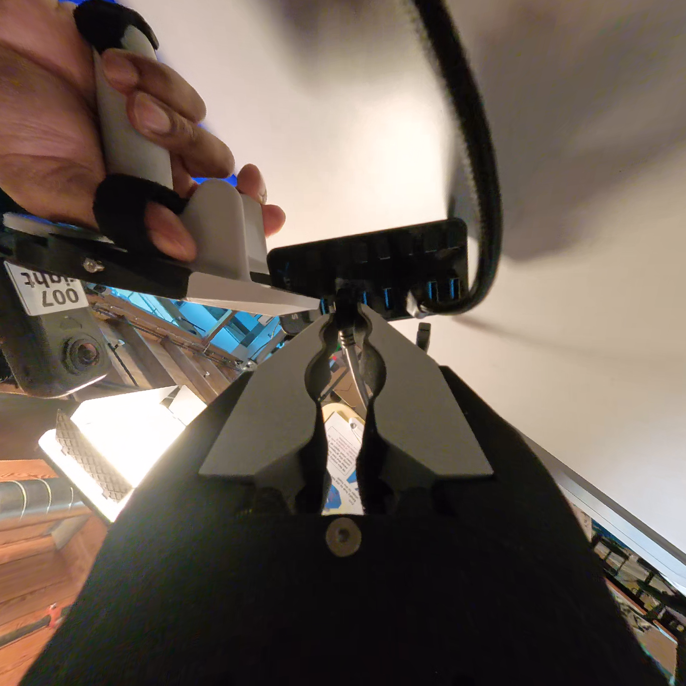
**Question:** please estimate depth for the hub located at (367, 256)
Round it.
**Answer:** The depth is 16 cm.

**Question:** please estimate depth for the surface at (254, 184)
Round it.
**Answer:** The depth is 17 cm.

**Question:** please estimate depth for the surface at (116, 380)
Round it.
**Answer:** The depth is 429 cm.

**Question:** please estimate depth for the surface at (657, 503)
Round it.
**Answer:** The depth is 27 cm.

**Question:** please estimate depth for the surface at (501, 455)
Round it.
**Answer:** The depth is 7 cm.

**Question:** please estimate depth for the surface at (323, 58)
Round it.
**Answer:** The depth is 14 cm.

